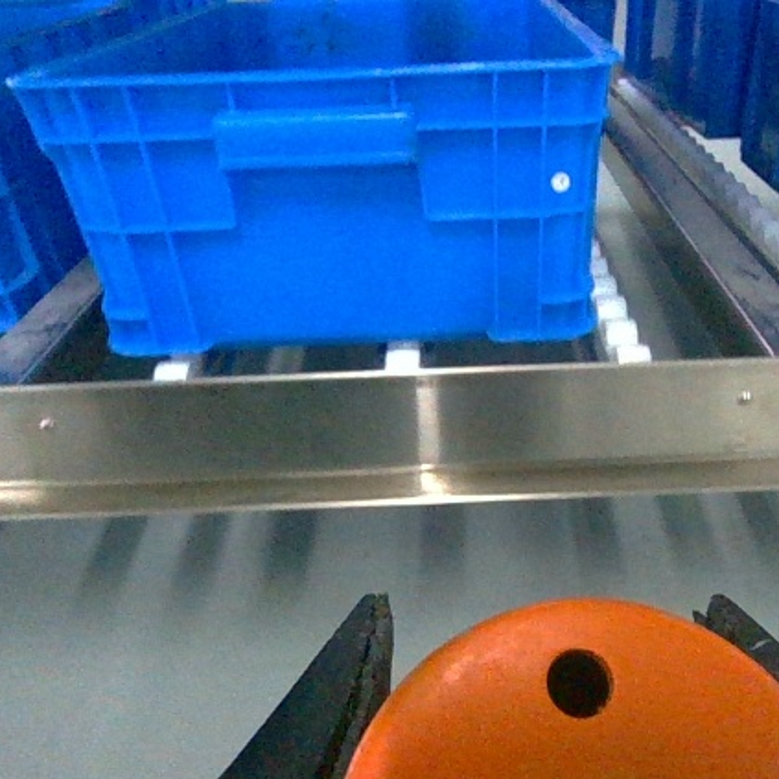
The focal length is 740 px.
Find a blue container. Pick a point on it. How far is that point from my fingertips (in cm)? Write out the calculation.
Where the fingertips would meet: at (536, 625), depth ≈ 10.1 cm
Blue container: at (288, 170), depth ≈ 40.4 cm
Forward = object depth - fingertip depth = 40.4 - 10.1 = 30.3 cm
Right of the fingertips ≈ -11.0 cm
Down from the fingertips ≈ -18.2 cm
Distance = √(forward² + right² + down²) = √(30.3² + (-11.0)² + (-18.2)²) = 37.0 cm
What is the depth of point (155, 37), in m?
0.559
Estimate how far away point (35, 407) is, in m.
0.430
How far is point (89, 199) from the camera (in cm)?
41.9
